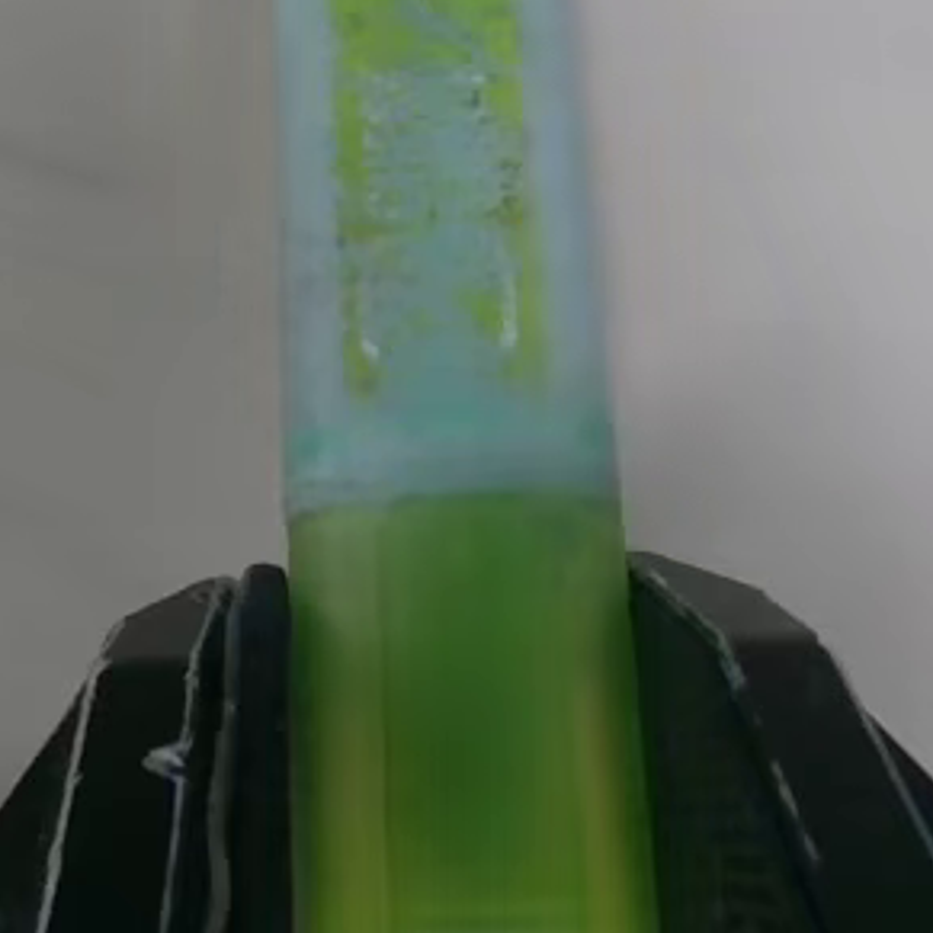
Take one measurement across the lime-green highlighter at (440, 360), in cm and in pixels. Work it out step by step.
True size ≈ 2.3 cm
Opposite edges: (286, 372), (600, 349)
Apparent size = √((600 − 286)² + (372 − 349)²) = 315 px
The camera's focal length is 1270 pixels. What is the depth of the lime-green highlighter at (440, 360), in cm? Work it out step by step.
Depth = focal length × true size / apparent size = 1270 × 2.3 / 315 = 9.3 cm
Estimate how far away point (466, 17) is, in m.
0.10
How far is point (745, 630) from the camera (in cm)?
7.5
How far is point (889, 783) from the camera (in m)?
0.07
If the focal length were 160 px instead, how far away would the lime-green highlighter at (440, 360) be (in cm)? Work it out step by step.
Depth = focal length × true size / apparent size = 160 × 2.3 / 315 = 1.2 cm
